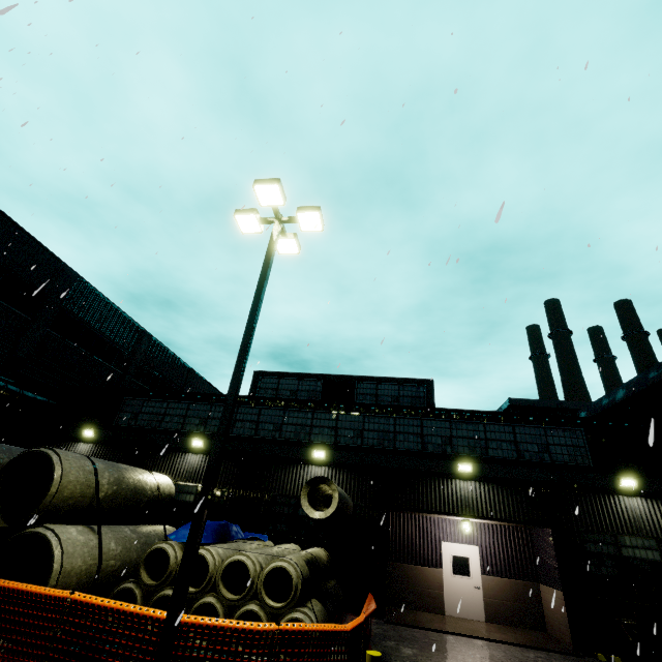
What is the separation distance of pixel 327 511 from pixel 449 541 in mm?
8383

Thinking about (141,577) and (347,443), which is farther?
(347,443)

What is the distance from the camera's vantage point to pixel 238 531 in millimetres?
11727

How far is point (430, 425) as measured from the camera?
14992 mm

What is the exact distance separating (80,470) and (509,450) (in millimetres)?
15387

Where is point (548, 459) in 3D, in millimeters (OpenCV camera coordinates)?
(8988, 5316, 13664)

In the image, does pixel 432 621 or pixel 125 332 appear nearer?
pixel 432 621

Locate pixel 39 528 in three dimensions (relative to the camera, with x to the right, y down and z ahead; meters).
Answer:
(-7.06, 4.78, 8.03)

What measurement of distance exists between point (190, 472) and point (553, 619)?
50.5ft

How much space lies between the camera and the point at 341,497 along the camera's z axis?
9930 millimetres

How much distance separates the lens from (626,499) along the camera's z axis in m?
12.5

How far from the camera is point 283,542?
12.8 m

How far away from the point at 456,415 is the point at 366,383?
19.4 ft

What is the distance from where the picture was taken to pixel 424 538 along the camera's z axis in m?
14.4

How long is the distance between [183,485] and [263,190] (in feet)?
44.5

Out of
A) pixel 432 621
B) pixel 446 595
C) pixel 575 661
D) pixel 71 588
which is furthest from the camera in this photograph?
pixel 446 595

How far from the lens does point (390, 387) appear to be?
19.3m

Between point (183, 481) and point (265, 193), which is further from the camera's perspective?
point (183, 481)

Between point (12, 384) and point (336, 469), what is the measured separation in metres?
18.5

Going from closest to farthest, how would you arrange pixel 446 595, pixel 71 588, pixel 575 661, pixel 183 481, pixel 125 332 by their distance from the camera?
1. pixel 71 588
2. pixel 575 661
3. pixel 446 595
4. pixel 183 481
5. pixel 125 332

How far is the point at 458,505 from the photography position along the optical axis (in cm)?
1317

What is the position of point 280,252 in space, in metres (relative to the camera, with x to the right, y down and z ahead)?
(-1.55, -2.42, 10.25)

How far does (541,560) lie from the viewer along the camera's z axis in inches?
513
